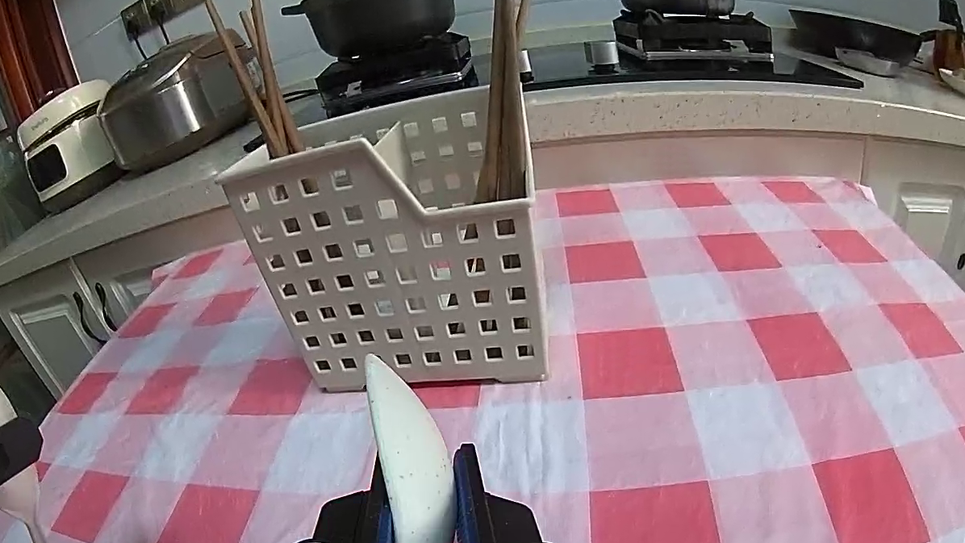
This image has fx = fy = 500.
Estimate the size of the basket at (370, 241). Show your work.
Actual size ≈ 16.3 cm
Opposite edges: (363, 111), (414, 382)
Size in the image = √((414 − 363)² + (382 − 111)²) = 276 px
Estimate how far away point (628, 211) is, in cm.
41.3
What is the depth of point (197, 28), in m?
0.930
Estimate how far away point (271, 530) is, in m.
0.232
